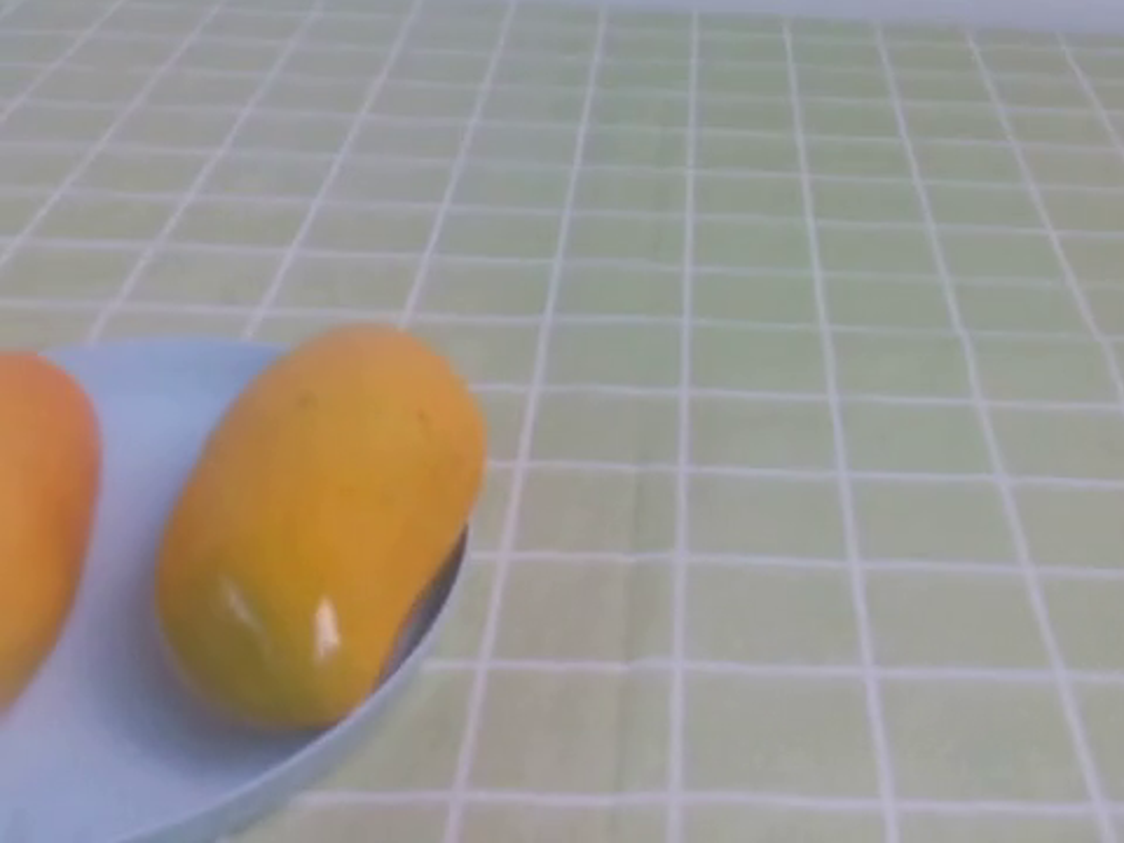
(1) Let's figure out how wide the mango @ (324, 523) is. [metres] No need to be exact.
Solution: Approximately 0.07 m.
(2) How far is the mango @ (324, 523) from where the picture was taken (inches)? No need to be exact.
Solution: Approximately 13 in.
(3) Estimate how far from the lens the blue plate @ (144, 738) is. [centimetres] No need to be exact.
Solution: Approximately 33 cm.
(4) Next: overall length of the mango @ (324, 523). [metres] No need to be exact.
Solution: Approximately 0.10 m.
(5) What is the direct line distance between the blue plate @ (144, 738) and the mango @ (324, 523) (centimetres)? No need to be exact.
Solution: Approximately 7 cm.
